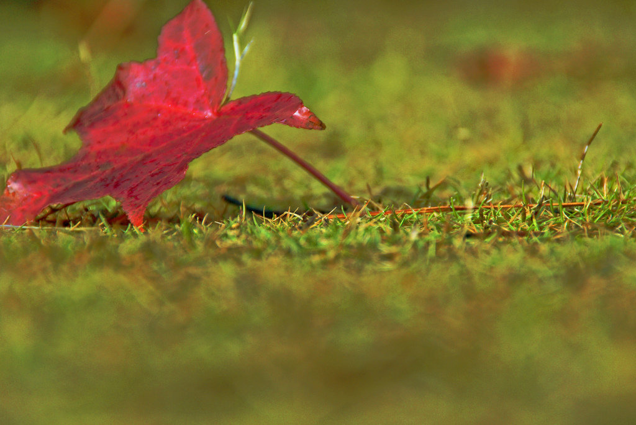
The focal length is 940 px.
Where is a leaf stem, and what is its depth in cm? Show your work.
Location: (306, 167)
Edge pixels: (255, 129), (359, 205)
Size in the image = √((359 - 255)² + (205 - 129)²) = 129 px
Actual size ≈ 4.9 cm
Depth = focal length · actual size / size in the image = 940 · 4.9 / 129 = 35.7 cm
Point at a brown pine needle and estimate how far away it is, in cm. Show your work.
Location: (461, 209)
Edge pixels: (327, 216), (606, 201)
Size in the image = √((606 - 327)² + (216 - 201)²) = 279 px
Actual size ≈ 10.3 cm
Depth = focal length · actual size / size in the image = 940 · 10.3 / 279 = 34.7 cm
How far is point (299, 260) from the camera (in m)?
0.31
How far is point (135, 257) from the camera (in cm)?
31.2
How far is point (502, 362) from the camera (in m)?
0.26
